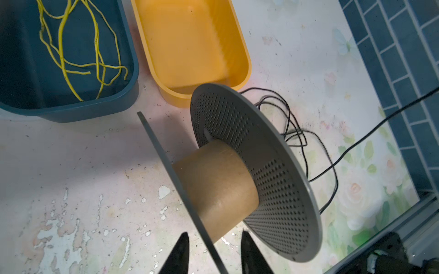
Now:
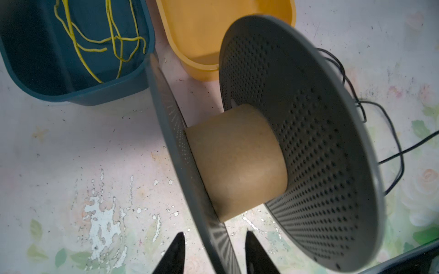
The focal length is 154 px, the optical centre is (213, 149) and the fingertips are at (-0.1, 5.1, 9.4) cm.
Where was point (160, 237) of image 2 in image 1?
[129, 261]
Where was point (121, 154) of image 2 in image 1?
[91, 172]
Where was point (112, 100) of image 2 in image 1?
[88, 118]
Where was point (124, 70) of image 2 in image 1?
[104, 92]
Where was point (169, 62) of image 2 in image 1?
[148, 89]
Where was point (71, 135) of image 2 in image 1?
[33, 152]
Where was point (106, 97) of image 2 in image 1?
[83, 115]
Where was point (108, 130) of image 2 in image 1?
[79, 147]
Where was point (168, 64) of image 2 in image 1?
[147, 91]
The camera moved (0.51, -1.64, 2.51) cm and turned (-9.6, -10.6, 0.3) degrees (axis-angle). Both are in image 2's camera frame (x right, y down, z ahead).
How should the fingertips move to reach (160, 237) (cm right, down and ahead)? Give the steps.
In image 1: (129, 261)
Lens distortion: small
Corrected for the turn = (129, 261) rotated by (9.6, 10.6, -0.3) degrees = (169, 220)
Shift in y = 220 - 237 = -17 px
Pixels from centre = 220 - 149 = 71 px
Depth = (focal length * move down - pixels from centre * move ahead) / shift = (154 * (-1.64) - 71 * 2.51) / (-17) = (-252.56 - 178.21) / (-17) = -430.77 / (-17) = 25.3 cm
Right of the camera: about -8.7 cm
Down from the camera: about 13.4 cm
From the fingertips = (right, down, depth) - fingertips = (-8.7, 13.4, 25.3) - (-0.1, 5.1, 9.4) = (-8.6, 8.3, 15.9) cm
Between the fingers? no
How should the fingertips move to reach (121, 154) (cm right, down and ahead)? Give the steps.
In image 1: (91, 172)
Lens distortion: small
Corrected for the turn = (91, 172) rotated by (9.6, 10.6, -0.3) degrees = (133, 145)
Shift in x = 133 - 121 = 12 px
Pixels from centre = 133 - 213 = -80 px
Depth = (focal length * move right - pixels from centre * move ahead) / shift = (154 * 0.51 - (-80) * 2.51) / 12 = (78.54 - (-200.8)) / 12 = 279.34 / 12 = 23.3 cm
Right of the camera: about -13.9 cm
Down from the camera: about 0.6 cm
From the fingertips = (right, down, depth) - fingertips = (-13.9, 0.6, 23.3) - (-0.1, 5.1, 9.4) = (-13.8, -4.5, 13.9) cm
Between the fingers? no
